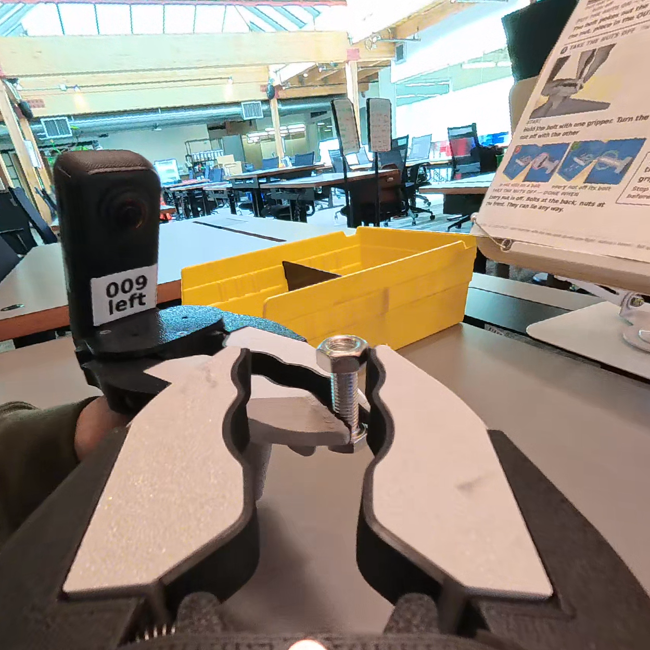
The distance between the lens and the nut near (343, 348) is 146 mm.
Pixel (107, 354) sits 187 mm from the camera.
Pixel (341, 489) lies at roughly 271 mm from the camera.
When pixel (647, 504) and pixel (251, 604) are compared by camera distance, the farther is pixel (647, 504).
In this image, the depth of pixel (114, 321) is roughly 226 mm.
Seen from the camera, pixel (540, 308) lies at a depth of 550 mm.
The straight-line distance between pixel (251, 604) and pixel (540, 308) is 495 mm.
